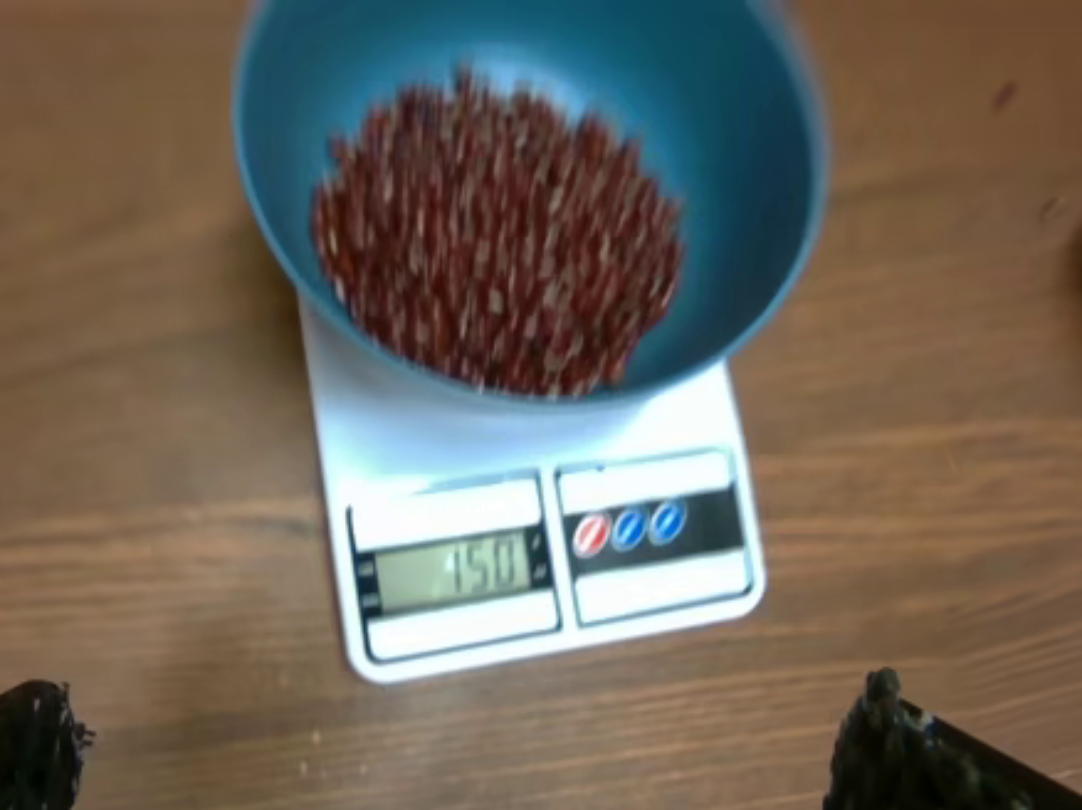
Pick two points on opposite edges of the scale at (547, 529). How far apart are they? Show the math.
True size: about 15.4 cm
Edge pixels: (327, 497), (743, 442)
Apparent size = sqrt((743 - 327)^2 + (497 - 442)^2) = 420 px
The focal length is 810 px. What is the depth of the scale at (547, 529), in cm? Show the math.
Depth = focal length * true size / apparent size = 810 * 15.4 / 420 = 29.7 cm
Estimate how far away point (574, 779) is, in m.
0.285
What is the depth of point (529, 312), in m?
0.256
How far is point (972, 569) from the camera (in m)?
0.325
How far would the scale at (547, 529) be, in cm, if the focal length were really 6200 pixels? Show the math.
Depth = focal length * true size / apparent size = 6200 * 15.4 / 420 = 227.3 cm
